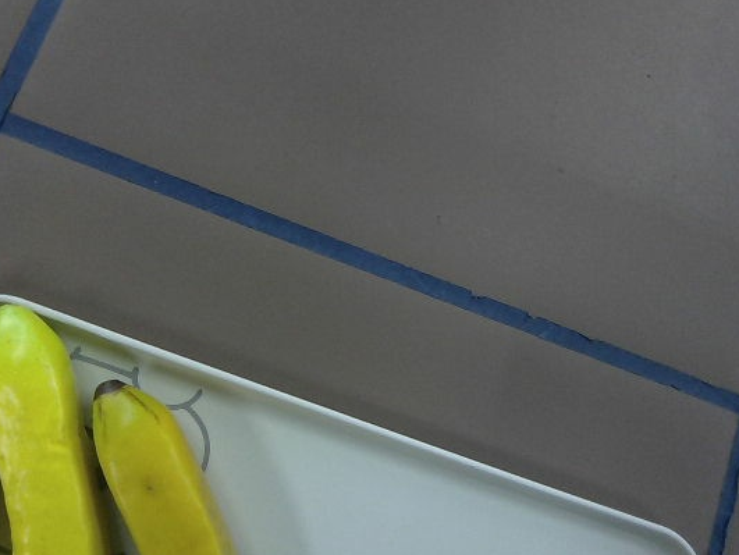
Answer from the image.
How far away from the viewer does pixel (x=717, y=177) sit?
35.5 centimetres
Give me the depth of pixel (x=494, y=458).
31.5 centimetres
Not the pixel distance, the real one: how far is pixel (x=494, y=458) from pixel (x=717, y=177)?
19.8 centimetres
